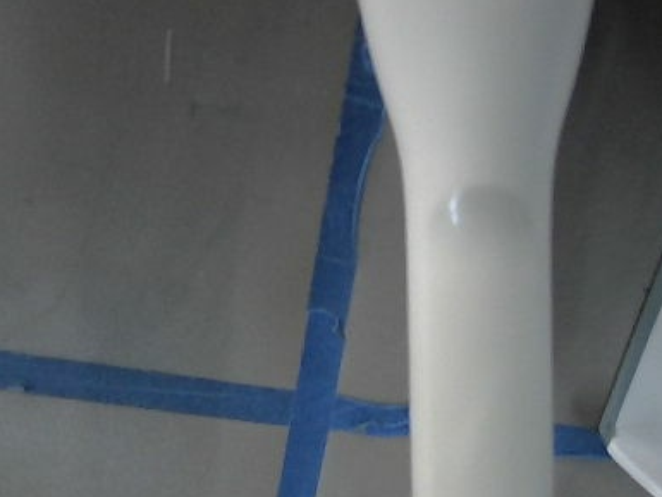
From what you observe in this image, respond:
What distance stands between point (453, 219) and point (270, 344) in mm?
81

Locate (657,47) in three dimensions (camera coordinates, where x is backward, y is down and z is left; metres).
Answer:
(-0.177, -0.045, -0.073)

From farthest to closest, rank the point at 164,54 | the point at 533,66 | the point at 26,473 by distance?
the point at 26,473, the point at 164,54, the point at 533,66

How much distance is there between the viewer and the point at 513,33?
0.122 metres

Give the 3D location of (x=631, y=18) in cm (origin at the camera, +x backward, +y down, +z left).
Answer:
(-17.5, -5.1, -6.6)

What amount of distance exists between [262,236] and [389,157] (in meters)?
0.035

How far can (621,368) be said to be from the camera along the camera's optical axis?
0.198 metres

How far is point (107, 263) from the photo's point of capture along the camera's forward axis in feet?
0.620

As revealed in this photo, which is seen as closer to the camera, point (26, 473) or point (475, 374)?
point (475, 374)

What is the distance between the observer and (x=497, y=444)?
0.410 ft

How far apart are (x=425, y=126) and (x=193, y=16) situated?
0.071m

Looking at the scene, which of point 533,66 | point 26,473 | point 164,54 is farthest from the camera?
point 26,473

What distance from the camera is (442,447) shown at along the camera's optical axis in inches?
5.01

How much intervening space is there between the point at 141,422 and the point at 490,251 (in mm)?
111

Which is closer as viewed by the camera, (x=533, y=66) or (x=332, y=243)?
(x=533, y=66)

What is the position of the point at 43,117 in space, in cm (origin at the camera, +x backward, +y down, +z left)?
(-18.1, -2.8, 6.1)

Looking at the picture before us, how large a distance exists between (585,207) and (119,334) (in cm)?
11.5

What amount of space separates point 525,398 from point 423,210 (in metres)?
0.035

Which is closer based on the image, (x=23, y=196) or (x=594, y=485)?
(x=23, y=196)

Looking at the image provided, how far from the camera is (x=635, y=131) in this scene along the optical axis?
18.2cm

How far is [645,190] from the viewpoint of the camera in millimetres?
186

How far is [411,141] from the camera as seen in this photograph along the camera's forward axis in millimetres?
131

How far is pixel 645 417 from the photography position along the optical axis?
202 mm
